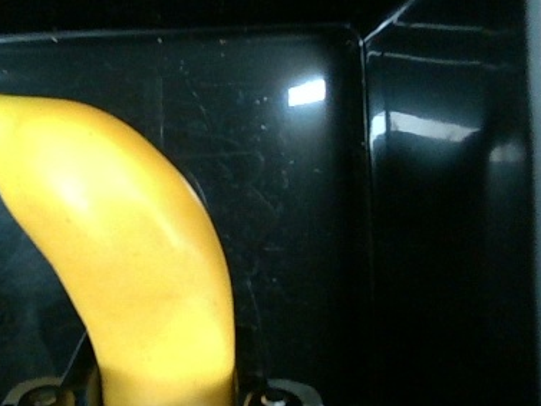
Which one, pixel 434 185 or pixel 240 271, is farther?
pixel 240 271

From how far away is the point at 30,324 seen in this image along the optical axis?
20.9cm

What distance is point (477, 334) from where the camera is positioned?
0.538 feet

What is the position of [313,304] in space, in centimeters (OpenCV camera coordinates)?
(1.6, 3.9, 22.1)

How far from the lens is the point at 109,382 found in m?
0.134

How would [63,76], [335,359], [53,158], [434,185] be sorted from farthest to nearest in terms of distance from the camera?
[335,359] → [63,76] → [434,185] → [53,158]

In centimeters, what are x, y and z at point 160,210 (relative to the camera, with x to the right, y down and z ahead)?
(-2.5, 0.2, 12.6)

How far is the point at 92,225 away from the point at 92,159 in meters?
0.015

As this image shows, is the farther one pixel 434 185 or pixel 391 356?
pixel 391 356

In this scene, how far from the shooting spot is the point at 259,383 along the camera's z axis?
0.131m

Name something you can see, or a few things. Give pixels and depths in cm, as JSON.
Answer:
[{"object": "banana", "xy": [124, 248], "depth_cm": 12.5}]

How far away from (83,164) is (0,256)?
10.6cm

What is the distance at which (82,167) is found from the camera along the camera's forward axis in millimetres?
123

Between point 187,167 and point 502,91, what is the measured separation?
4.52 inches

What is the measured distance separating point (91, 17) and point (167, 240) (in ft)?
0.344

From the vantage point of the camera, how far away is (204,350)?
0.133 m

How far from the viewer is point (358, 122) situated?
0.218 m

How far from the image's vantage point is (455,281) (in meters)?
0.172
